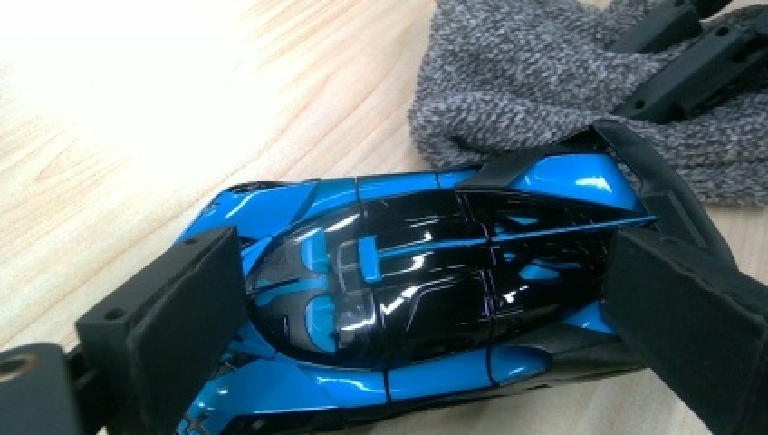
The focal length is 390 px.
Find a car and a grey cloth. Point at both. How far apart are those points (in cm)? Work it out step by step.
Car: pixel (422, 274), depth ≈ 9.0 cm
Grey cloth: pixel (524, 77), depth ≈ 12.3 cm
Difference in the image plane ≈ 6.7 cm
Depth difference = 12.3 − 9.0 = 3.3 cm
Total distance = √(difference in the image plane² + depth difference²) = √(6.7² + 3.3²) = 7.5 cm
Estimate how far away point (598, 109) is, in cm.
12.7
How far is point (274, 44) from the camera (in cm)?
18.1
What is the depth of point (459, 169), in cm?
11.9
